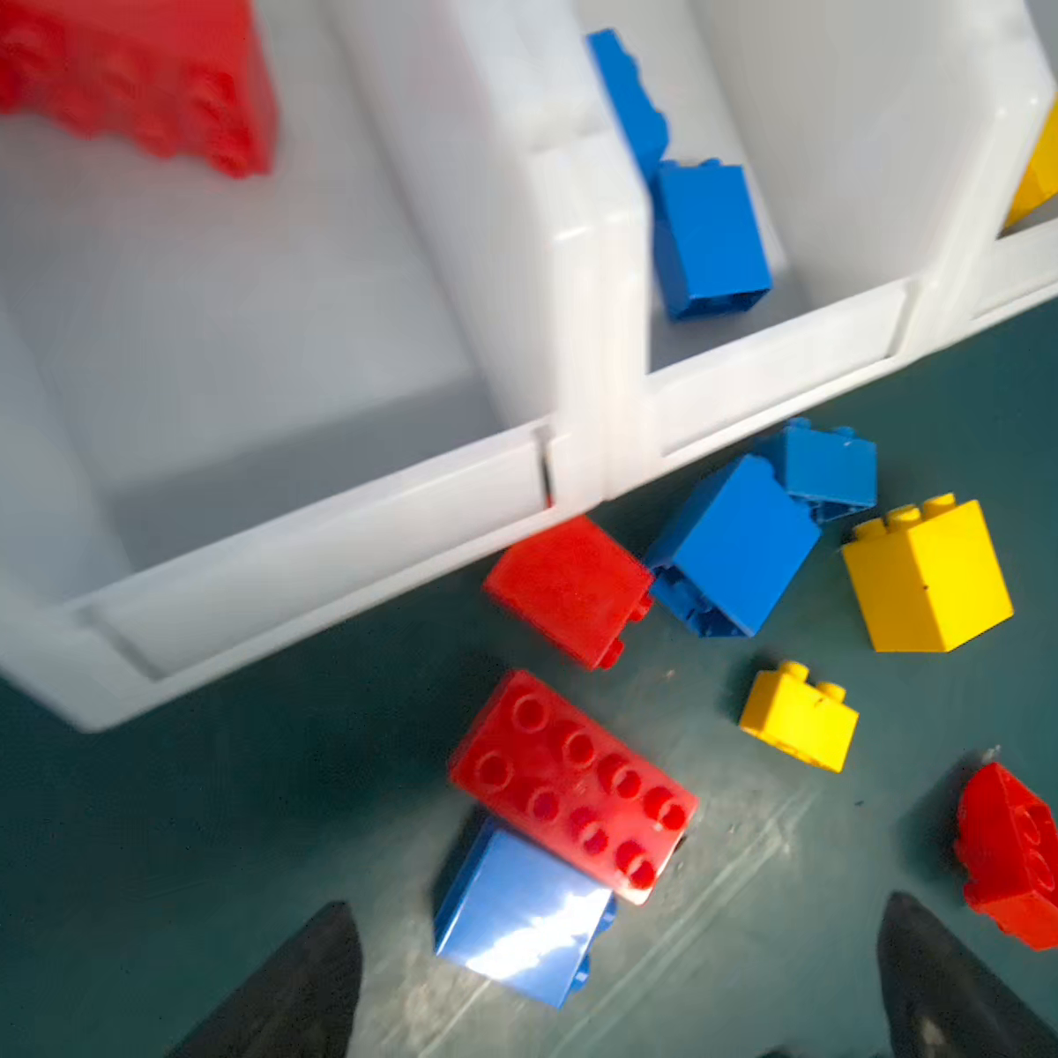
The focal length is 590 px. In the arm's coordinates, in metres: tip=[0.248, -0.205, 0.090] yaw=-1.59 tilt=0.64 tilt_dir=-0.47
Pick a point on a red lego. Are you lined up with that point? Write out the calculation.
Red lego: at (542, 765)
Going straight down, the gripper lands at: (535, 807)
Offset right in the image ≈ 0.003 m
Offset up in the image ≈ 0.009 m
Image right, in the arm's axes = (cos(yaw), sin(yaw)) = (cos(-1.59), sin(-1.59)) = (-0.019, -1.000)
Image up, in the arm's axes = (-sin(yaw), cos(yaw)) = (1.000, -0.019)
Move = offset right × image right + offset up × image up = 0.003 × (-0.019, -1.000) + 0.009 × (1.000, -0.019) = (0.009, -0.003) m
New position = tip + move = (0.248, -0.205) + (0.009, -0.003) = (0.257, -0.208) m
Length of the move = √(0.009² + (-0.003)²) = 0.009 m
Lined up (within 0.02 m)? 0.009 < 0.02, so yes
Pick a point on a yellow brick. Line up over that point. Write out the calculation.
Yellow brick: at (924, 570)
Going straight down, the gripper lands at: (535, 807)
Offset right in the image ≈ 0.120 m
Offset up in the image ≈ 0.059 m
Image right, in the arm's axes = (cos(yaw), sin(yaw)) = (cos(-1.59), sin(-1.59)) = (-0.019, -1.000)
Image up, in the arm's axes = (-sin(yaw), cos(yaw)) = (1.000, -0.019)
Move = offset right × image right + offset up × image up = 0.120 × (-0.019, -1.000) + 0.059 × (1.000, -0.019) = (0.057, -0.121) m
New position = tip + move = (0.248, -0.205) + (0.057, -0.121) = (0.305, -0.326) m
Length of the move = √(0.057² + (-0.121)²) = 0.134 m
Lined up before moving (within 0.02 m)? 0.134 ≥ 0.02, so no
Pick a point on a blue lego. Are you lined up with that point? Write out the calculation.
Blue lego: at (736, 541)
Going straight down, the gripper lands at: (535, 807)
Offset right in the image ≈ 0.054 m
Offset up in the image ≈ 0.065 m
Image right, in the arm's axes = (cos(yaw), sin(yaw)) = (cos(-1.59), sin(-1.59)) = (-0.019, -1.000)
Image up, in the arm's axes = (-sin(yaw), cos(yaw)) = (1.000, -0.019)
Move = offset right × image right + offset up × image up = 0.054 × (-0.019, -1.000) + 0.065 × (1.000, -0.019) = (0.064, -0.055) m
New position = tip + move = (0.248, -0.205) + (0.064, -0.055) = (0.312, -0.260) m
Length of the move = √(0.064² + (-0.055)²) = 0.084 m
Lined up (within 0.02 m)? 0.084 ≥ 0.02, so no
